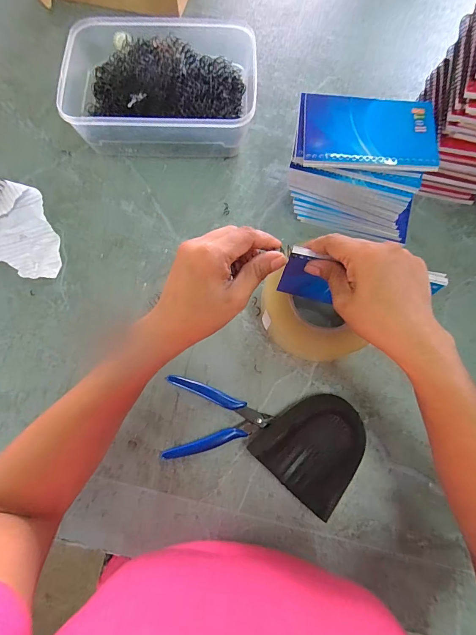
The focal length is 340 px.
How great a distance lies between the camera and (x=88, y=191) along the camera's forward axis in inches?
17.52

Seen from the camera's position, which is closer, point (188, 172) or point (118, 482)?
point (118, 482)

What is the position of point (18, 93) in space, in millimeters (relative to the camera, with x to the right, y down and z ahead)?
(-324, -330, 499)

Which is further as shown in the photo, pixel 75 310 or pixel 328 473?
pixel 75 310

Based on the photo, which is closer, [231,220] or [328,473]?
[328,473]

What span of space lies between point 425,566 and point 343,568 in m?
0.083

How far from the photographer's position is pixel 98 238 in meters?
0.427

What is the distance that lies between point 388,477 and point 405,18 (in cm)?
68.4

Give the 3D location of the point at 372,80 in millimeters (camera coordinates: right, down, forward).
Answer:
(198, -349, 498)

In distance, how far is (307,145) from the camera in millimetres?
340

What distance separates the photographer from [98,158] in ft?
1.511

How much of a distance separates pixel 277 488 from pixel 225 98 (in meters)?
0.485

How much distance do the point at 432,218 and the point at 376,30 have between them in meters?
0.344

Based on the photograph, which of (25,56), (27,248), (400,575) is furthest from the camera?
(25,56)

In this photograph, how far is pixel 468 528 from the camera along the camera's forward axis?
0.268 m

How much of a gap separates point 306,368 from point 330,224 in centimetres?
18.3

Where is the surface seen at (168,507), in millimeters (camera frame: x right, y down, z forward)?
(-73, 198, 353)

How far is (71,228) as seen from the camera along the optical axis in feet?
1.410

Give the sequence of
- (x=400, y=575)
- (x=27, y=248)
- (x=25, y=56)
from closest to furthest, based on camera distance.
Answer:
(x=400, y=575)
(x=27, y=248)
(x=25, y=56)

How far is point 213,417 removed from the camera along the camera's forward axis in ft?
1.226

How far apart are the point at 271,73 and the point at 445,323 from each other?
1.412 feet

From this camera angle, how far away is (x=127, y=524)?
1.144 ft

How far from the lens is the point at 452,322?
1.296 ft
